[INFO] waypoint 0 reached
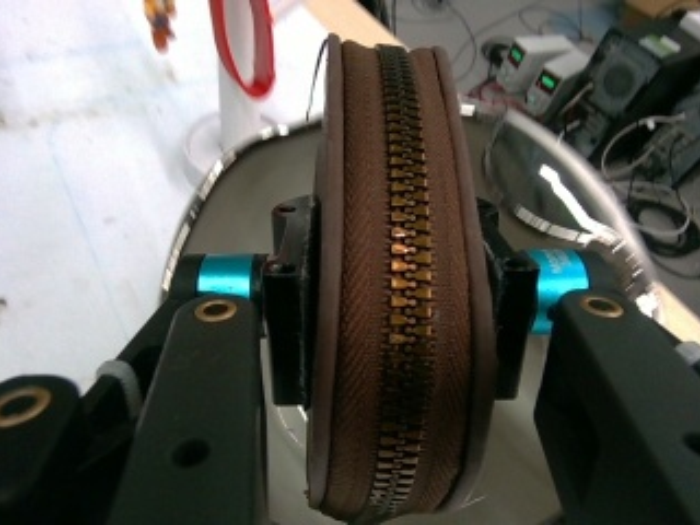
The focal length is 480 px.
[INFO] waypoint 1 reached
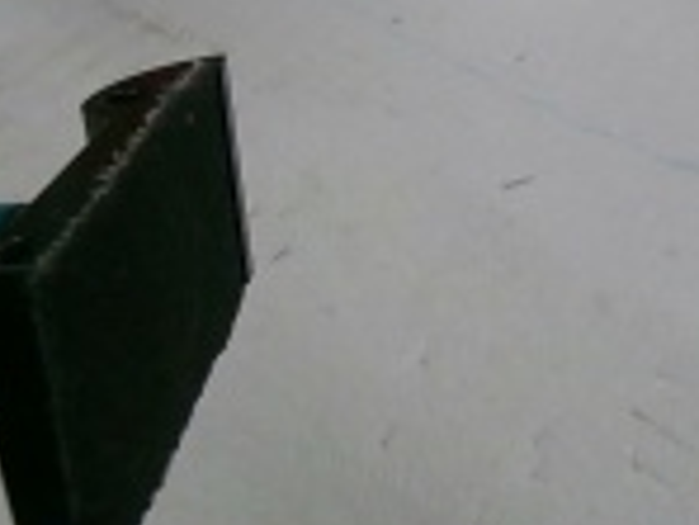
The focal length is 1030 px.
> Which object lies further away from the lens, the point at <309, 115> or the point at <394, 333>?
The point at <309, 115> sits farther back.
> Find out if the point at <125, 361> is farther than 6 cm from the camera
yep
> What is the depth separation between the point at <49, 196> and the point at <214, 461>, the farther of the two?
About 11.1 cm.
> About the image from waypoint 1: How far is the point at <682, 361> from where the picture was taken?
Around 19.9 cm.
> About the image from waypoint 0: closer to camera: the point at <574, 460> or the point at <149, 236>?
the point at <574, 460>
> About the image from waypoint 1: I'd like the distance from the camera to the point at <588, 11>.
It's roughly 27.8 cm from the lens.
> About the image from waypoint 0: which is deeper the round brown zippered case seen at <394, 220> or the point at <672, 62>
The point at <672, 62> sits farther back.
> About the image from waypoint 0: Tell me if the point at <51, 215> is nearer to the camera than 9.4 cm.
nope
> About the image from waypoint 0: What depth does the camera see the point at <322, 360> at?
It's roughly 7.9 cm from the lens.
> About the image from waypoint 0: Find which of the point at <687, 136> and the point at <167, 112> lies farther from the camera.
The point at <687, 136> is further.
